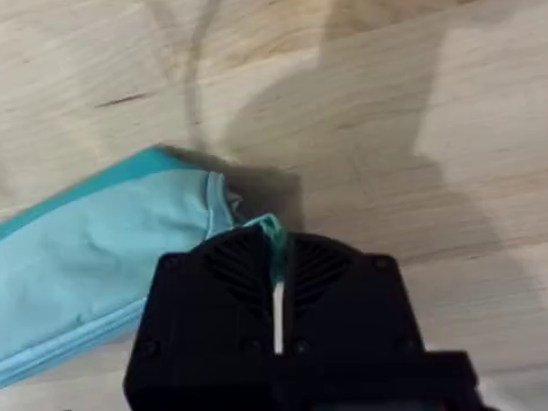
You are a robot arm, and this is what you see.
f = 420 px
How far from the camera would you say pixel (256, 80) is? 22.5 cm.
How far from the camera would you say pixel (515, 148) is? 22.4 cm.
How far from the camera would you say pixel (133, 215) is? 22.3 cm.
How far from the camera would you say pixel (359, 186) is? 24.1 cm.
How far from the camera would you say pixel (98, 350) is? 30.5 cm.
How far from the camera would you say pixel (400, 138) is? 22.8 cm.
